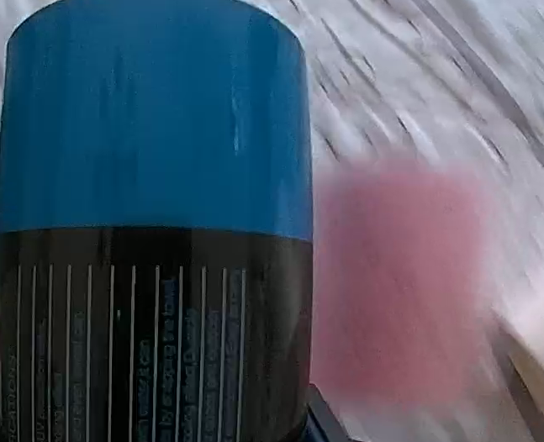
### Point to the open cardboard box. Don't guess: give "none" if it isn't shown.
none

### Estimate the camera's range to point (115, 115). [mm] Digits only.
80

### Can you measure point (34, 195) to point (33, 217), in mm? Digits only.
4

### Could you tell me how far apart the blue-and-black cup at pixel (156, 277) and point (259, 301) really are, in mm? Digits only. Don't guess: give "none" if it isn't shown.
18

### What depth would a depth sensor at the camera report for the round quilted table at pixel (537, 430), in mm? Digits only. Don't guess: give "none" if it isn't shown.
none

